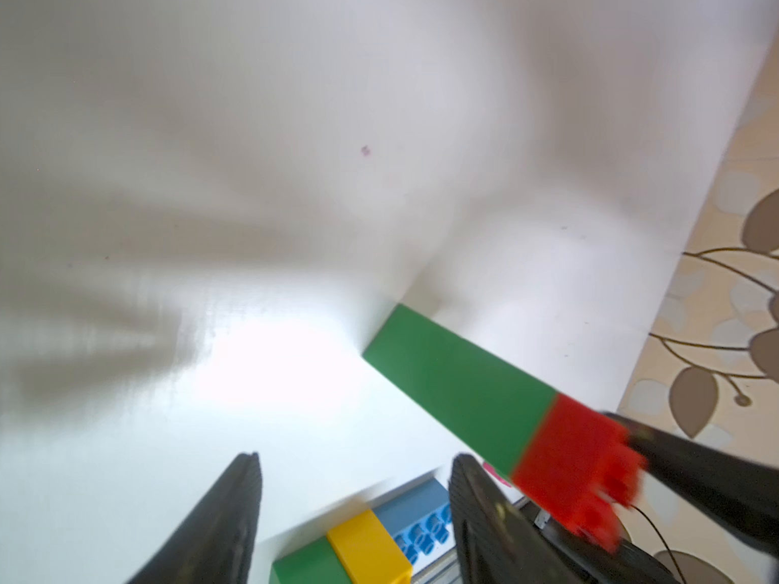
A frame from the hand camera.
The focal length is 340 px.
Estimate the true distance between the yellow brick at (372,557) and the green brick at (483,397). 11.7 cm
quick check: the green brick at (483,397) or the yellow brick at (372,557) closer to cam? the green brick
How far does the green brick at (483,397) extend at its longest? 7.2 cm
